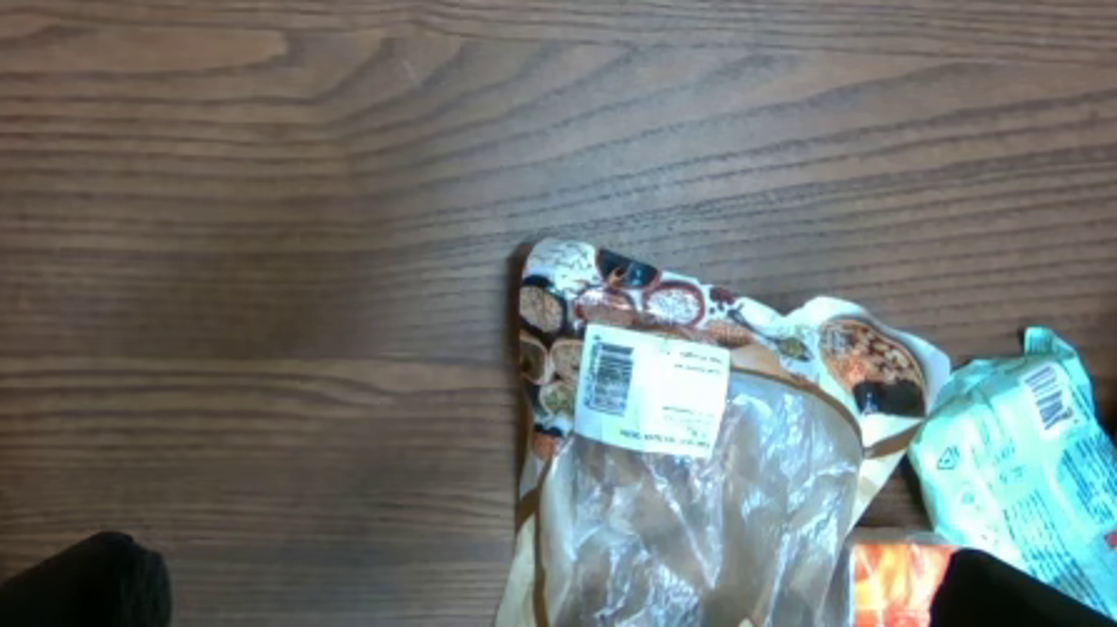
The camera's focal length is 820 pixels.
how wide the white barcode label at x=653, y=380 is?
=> 1.9 inches
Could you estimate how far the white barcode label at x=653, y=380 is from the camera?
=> 10.6 inches
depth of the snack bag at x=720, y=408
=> 10.6 inches
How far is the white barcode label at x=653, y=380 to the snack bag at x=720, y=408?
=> 1.0 inches
